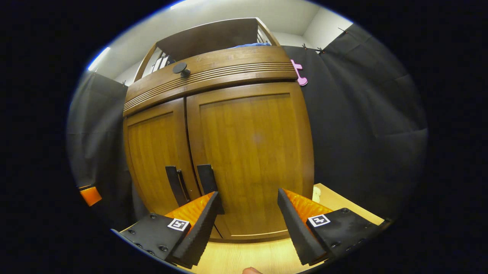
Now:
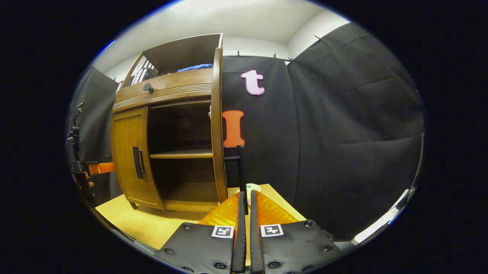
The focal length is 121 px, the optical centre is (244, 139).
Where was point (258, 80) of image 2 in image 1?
[298, 70]
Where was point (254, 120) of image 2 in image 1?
hidden
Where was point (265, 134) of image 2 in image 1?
[317, 127]
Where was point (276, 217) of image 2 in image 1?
on the gripper
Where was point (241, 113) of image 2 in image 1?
hidden
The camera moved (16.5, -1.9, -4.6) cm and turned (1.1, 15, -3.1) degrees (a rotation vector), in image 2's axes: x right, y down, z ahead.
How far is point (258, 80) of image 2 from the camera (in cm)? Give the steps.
Same point in image 1: (298, 70)
Lens distortion: too large to triangulate
Estimated depth: about 101.6 cm
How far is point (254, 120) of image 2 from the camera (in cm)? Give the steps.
Same point in image 1: hidden, so can't triangulate
Estimated depth: about 100.6 cm
